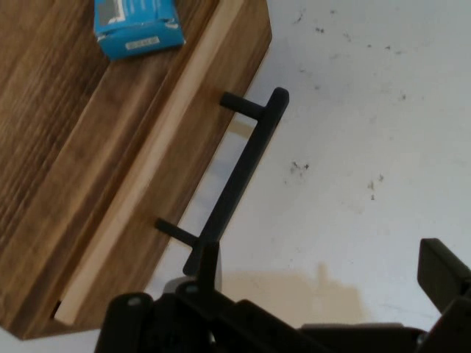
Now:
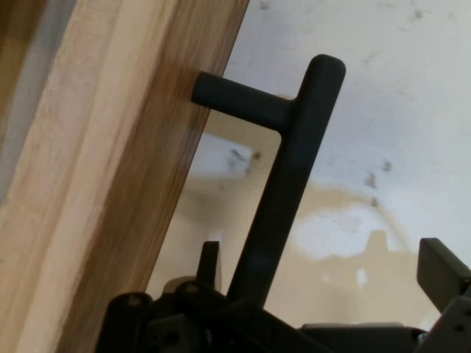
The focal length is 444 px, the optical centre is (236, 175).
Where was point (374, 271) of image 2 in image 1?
[367, 233]
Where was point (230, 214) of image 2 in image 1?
[288, 195]
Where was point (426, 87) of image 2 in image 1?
[405, 135]
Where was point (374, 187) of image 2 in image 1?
[373, 189]
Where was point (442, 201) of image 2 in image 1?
[410, 198]
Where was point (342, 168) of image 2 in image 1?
[354, 176]
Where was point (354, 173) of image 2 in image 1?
[360, 179]
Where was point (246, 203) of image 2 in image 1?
[297, 190]
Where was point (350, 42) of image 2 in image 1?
[364, 108]
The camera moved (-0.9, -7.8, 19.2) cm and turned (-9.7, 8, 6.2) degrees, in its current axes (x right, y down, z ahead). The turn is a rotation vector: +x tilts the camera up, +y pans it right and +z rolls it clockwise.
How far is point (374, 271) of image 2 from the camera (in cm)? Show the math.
Match in image 1: (367, 233)
Lens distortion: small
Corrected for the turn = (367, 233) rotated by (9.7, -8, -6.2) degrees = (303, 146)
Shift in y = 146 - 271 = -125 px
Pixels from centre = 146 - 175 = -29 px
Depth = (focal length * move down - pixels from centre * move ahead) / shift = (444 * (-7.8) - (-29) * 19.2) / (-125) = (-3463.2 - (-556.8)) / (-125) = -2906.4 / (-125) = 23.3 cm
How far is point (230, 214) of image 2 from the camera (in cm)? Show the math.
Match in image 1: (288, 195)
Lens distortion: small
Corrected for the turn = (288, 195) rotated by (9.7, -8, -6.2) degrees = (224, 117)
Shift in y = 117 - 214 = -97 px
Pixels from centre = 117 - 175 = -58 px
Depth = (focal length * move down - pixels from centre * move ahead) / shift = (444 * (-7.8) - (-58) * 19.2) / (-97) = (-3463.2 - (-1113.6)) / (-97) = -2349.6 / (-97) = 24.2 cm
